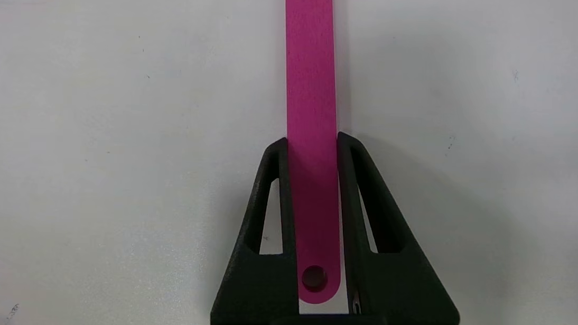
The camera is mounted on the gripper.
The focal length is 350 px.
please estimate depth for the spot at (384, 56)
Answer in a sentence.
Measured from the camera, the spot at (384, 56) is 132 mm away.
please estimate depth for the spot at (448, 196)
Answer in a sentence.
Measured from the camera, the spot at (448, 196) is 124 mm away.
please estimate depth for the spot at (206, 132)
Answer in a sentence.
Measured from the camera, the spot at (206, 132) is 135 mm away.
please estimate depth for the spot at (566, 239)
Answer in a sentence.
Measured from the camera, the spot at (566, 239) is 118 mm away.
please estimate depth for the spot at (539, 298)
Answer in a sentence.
Measured from the camera, the spot at (539, 298) is 117 mm away.
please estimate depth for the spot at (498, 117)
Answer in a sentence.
Measured from the camera, the spot at (498, 117) is 125 mm away.
